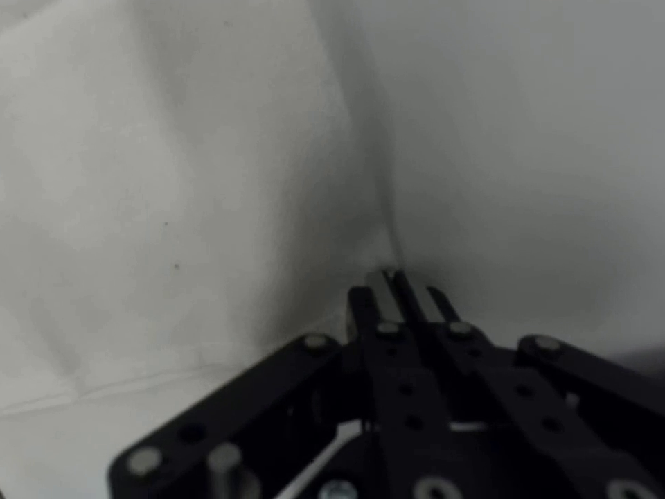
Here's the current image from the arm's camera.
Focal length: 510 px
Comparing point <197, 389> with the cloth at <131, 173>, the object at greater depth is point <197, 389>.
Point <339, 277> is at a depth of 17 cm.
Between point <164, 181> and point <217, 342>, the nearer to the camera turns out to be point <164, 181>.
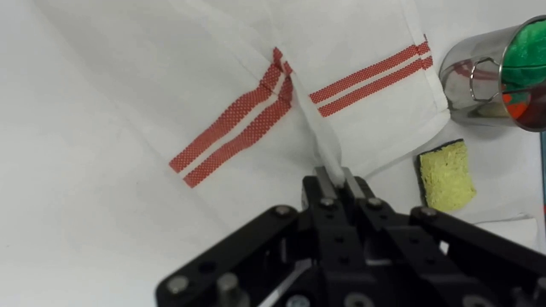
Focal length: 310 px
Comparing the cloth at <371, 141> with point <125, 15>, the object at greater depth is the cloth at <371, 141>.
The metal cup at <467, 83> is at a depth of 29 cm.
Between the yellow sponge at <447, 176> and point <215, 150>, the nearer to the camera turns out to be point <215, 150>.
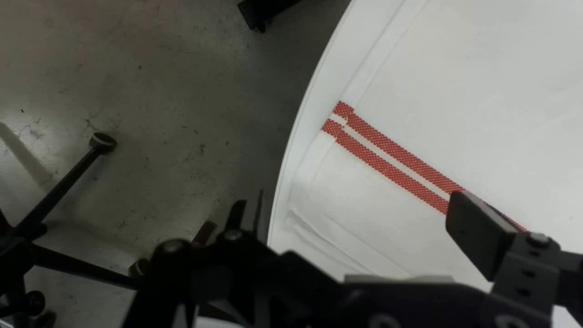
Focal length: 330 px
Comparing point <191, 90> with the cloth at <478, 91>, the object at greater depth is point <191, 90>.
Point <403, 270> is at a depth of 27 cm.
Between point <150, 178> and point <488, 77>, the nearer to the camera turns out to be point <488, 77>.
